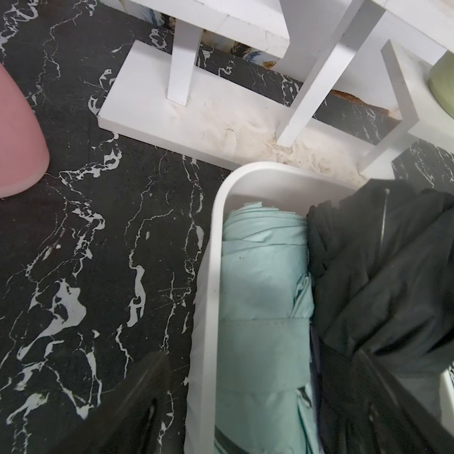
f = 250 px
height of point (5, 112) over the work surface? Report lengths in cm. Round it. Its height is 8 centimetres.
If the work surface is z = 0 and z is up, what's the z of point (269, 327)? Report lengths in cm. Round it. It's 14 centimetres up.
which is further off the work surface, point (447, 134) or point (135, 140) Point (447, 134) is higher.
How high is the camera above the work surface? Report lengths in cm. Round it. The camera is at 26 centimetres.
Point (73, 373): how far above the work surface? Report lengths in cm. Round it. Its height is 0 centimetres.
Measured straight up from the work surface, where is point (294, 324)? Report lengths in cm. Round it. Its height is 14 centimetres.
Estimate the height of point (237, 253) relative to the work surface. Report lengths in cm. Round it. It's 14 centimetres up.
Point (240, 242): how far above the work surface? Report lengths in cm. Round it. It's 14 centimetres up.
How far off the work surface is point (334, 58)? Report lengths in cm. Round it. Its height is 15 centimetres.
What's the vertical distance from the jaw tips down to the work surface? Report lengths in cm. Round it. The drop is 16 centimetres.
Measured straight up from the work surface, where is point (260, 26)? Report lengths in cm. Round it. It's 16 centimetres up.
